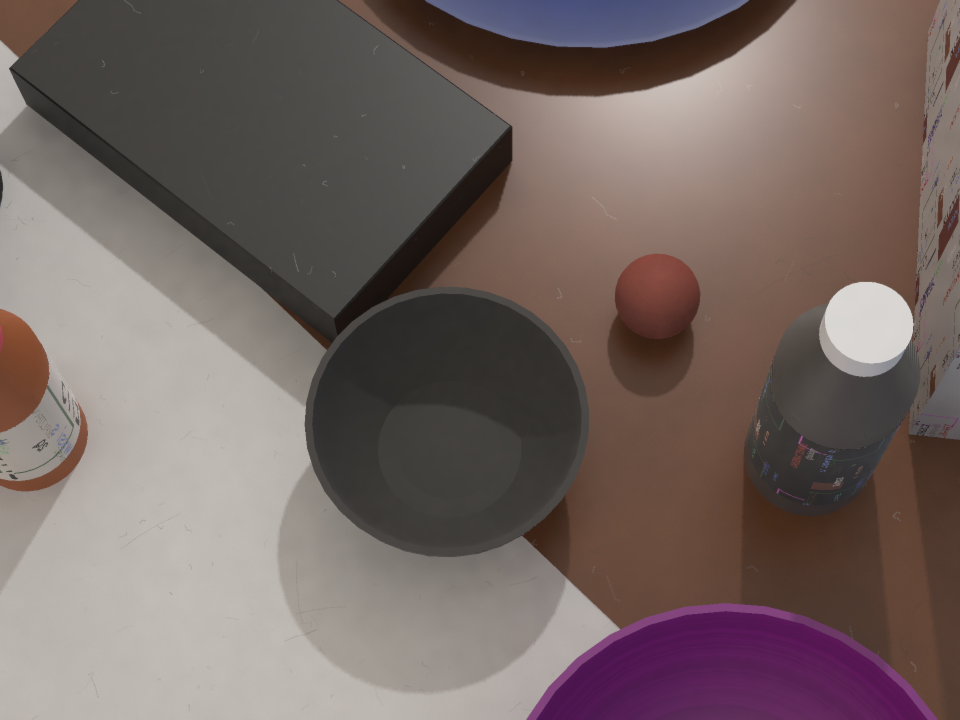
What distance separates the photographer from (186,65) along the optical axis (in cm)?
82.2

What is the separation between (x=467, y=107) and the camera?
2.668 ft

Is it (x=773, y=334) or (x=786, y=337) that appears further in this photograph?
(x=773, y=334)

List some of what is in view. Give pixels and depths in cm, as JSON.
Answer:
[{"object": "bowl", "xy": [447, 421], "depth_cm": 79.5}, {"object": "box", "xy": [273, 137], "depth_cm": 80.9}]

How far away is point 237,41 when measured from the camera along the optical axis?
82.6cm

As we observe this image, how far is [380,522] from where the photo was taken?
2.499 ft

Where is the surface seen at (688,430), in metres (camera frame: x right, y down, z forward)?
(0.086, 0.029, 0.796)

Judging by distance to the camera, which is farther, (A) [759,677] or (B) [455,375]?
(B) [455,375]

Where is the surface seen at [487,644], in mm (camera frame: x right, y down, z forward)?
(3, 113, 766)

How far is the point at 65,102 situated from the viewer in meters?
0.817

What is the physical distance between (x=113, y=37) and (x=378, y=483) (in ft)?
0.743

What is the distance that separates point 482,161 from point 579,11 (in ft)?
0.309

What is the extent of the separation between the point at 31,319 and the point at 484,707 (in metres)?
0.254

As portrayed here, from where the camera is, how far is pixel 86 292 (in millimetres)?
823

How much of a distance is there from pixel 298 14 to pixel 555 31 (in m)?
0.112

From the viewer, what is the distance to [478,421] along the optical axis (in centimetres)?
79.4

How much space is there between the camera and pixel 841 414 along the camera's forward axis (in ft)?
2.233
